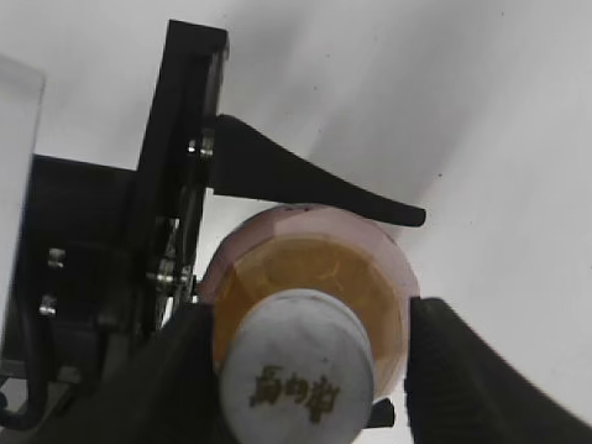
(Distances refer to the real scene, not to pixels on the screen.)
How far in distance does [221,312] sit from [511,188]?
208 millimetres

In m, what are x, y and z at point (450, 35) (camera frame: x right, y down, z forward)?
(0.079, -0.096, 0.310)

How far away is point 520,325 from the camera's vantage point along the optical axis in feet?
1.065

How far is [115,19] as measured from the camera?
0.324 metres

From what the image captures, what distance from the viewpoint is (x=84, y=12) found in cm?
32.5

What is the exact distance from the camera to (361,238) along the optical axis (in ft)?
0.546

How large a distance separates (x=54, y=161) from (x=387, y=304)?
103 millimetres

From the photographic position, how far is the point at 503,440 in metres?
0.072

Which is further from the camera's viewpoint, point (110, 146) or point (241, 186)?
point (110, 146)

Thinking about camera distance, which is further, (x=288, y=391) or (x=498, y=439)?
(x=288, y=391)

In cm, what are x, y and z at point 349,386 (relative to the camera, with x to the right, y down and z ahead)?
(1.0, 3.1, 11.5)

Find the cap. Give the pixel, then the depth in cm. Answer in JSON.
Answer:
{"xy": [293, 393], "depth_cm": 11.5}

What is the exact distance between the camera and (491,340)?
328mm

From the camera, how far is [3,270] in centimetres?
11.2

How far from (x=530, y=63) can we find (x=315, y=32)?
11.1 cm

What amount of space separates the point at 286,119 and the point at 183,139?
0.141 metres

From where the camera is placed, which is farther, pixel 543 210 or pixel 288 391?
pixel 543 210

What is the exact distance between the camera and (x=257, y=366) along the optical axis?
0.115 m
